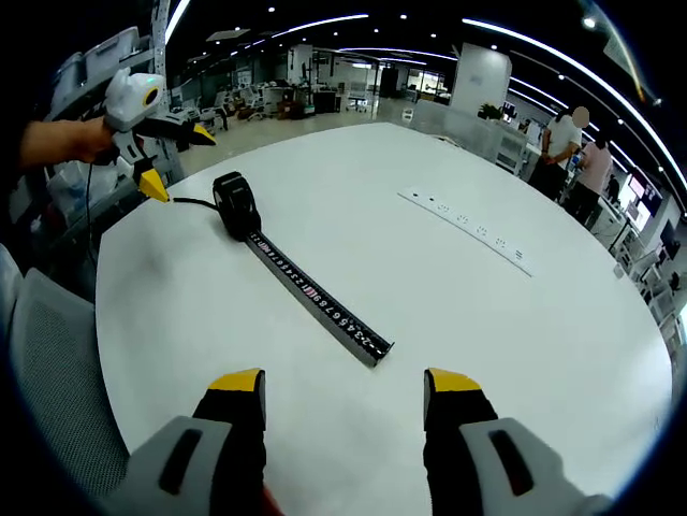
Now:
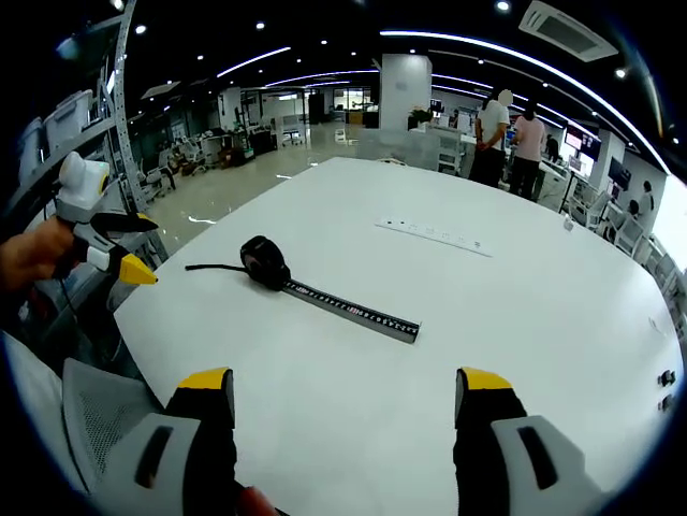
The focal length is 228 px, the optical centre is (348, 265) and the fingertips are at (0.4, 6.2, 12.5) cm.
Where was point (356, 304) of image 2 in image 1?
[317, 284]
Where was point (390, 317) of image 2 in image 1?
[353, 318]
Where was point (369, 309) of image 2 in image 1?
[331, 296]
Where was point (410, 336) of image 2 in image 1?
[371, 357]
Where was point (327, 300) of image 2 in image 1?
[285, 267]
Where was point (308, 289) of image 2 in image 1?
[271, 248]
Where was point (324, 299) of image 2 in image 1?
[282, 265]
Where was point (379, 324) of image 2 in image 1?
[334, 323]
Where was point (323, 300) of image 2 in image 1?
[281, 266]
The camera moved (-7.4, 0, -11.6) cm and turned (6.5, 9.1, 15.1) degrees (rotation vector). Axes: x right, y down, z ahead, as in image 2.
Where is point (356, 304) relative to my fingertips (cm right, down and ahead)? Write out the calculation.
Match in image 1: (317, 284)
Lens distortion: small
Without the rotation = (317, 284) rotated by (-6.5, -9.1, -15.1) degrees = (288, 324)
Disparity in x = 288 - 356 = -68 px
Pixels from centre = 288 - 348 = -60 px
Depth = (focal length * move right - pixels from centre * move ahead) / disparity = (228 * (-7.4) - (-60) * (-11.6)) / (-68) = (-1687.2 - 696) / (-68) = -2383.2 / (-68) = 35.0 cm
Right of the camera ≈ 1.4 cm
Down from the camera ≈ 6.1 cm
From the fingertips = (right, down, depth) - fingertips = (1.4, 6.1, 35.0) - (0.4, 6.2, 12.5) = (1.0, -0.1, 22.5) cm
Is that point where the fingertips would close? no
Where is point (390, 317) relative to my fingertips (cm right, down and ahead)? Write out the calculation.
Match in image 1: (353, 318)
Lens distortion: small
Without the rotation = (353, 318) rotated by (-6.5, -9.1, -15.1) degrees = (334, 348)
Disparity in x = 334 - 390 = -56 px
Pixels from centre = 334 - 348 = -14 px
Depth = (focal length * move right - pixels from centre * move ahead) / disparity = (228 * (-7.4) - (-14) * (-11.6)) / (-56) = (-1687.2 - 162.4) / (-56) = -1849.6 / (-56) = 33.0 cm
Right of the camera ≈ 6.3 cm
Down from the camera ≈ 7.8 cm
From the fingertips = (right, down, depth) - fingertips = (6.3, 7.8, 33.0) - (0.4, 6.2, 12.5) = (5.9, 1.6, 20.5) cm
Is that point where the fingertips would close? no
